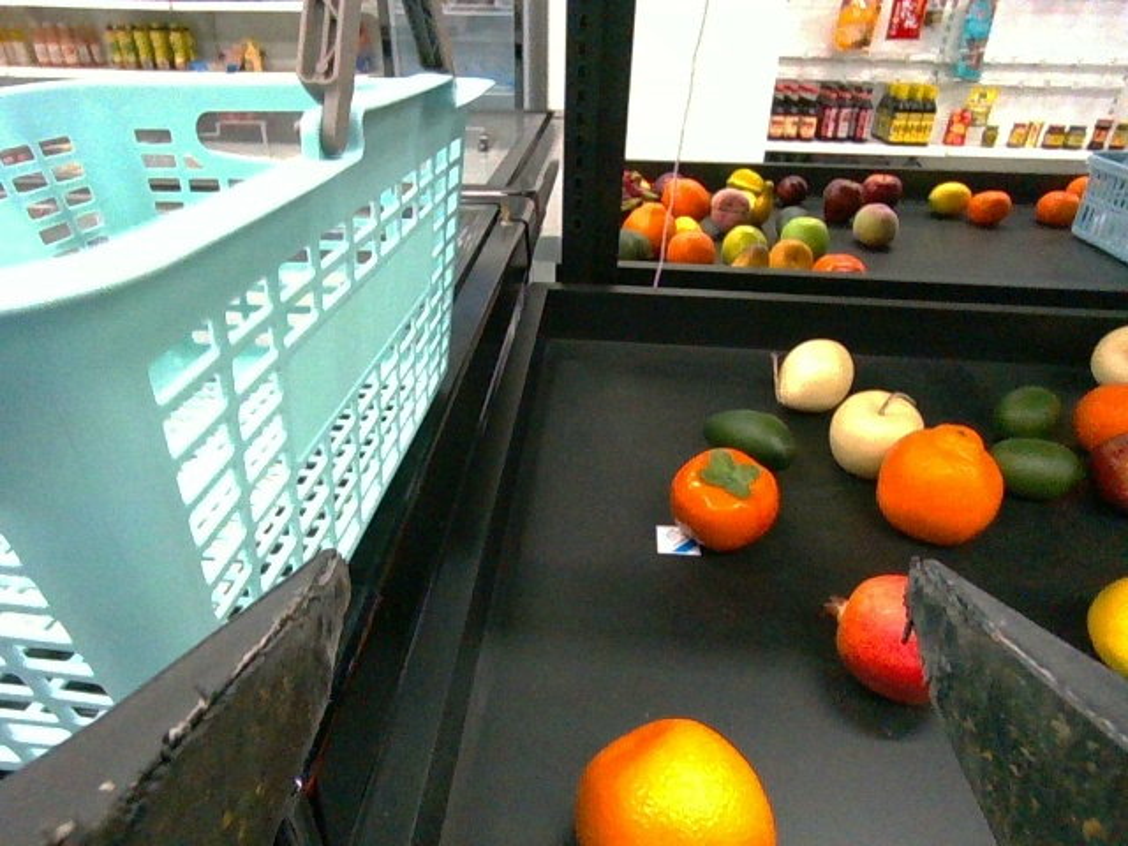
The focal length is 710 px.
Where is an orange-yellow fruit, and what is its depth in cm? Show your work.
Position in the image: (672, 783)
Endpoints: (580, 782), (760, 782)
Apparent size = 760 - 580 = 180 px
Physical size ≈ 9.0 cm
Distance from the camera = focal length · physical size / apparent size = 710 · 9.0 / 180 = 35.5 cm
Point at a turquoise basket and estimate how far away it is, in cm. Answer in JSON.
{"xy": [224, 325], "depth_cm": 18.5}
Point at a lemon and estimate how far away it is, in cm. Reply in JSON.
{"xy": [1111, 607], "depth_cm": 49.1}
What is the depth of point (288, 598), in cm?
8.5
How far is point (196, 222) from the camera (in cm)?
16.6
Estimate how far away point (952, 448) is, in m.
0.584
